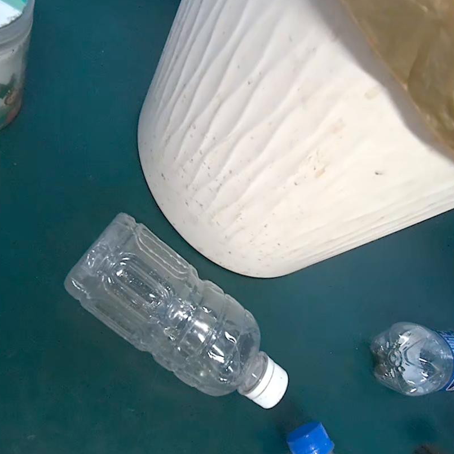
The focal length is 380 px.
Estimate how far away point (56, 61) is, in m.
0.309
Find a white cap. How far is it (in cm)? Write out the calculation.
Pixel: (268, 392)
Edge pixels: (258, 403), (280, 367)
Apparent size = sqrt((280 - 258)^2 + (403 - 367)^2) = 42 px
True size: about 2.7 cm
Depth = focal length * true size / apparent size = 380 * 2.7 / 42 = 24.4 cm
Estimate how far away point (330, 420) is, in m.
0.324
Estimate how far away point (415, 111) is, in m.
0.154
